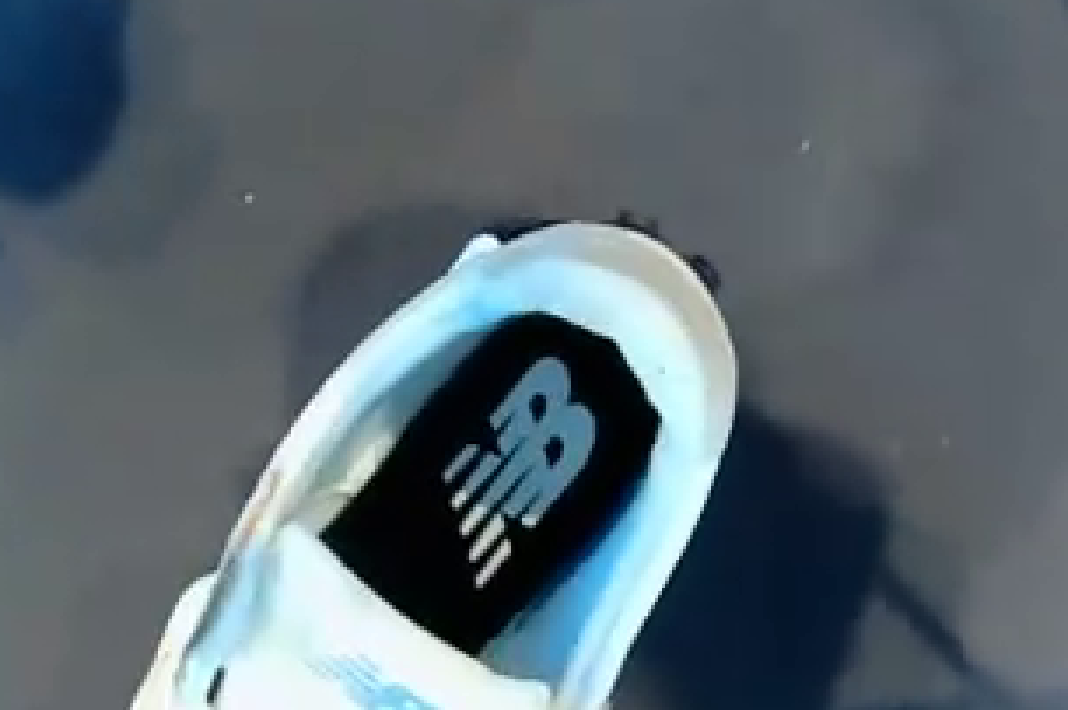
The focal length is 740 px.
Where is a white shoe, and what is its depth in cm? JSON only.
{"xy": [400, 652], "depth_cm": 14.0}
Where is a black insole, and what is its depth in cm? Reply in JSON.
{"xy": [516, 463], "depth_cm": 19.6}
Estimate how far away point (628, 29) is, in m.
0.223
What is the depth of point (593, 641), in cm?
15.4
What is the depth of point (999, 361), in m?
0.225
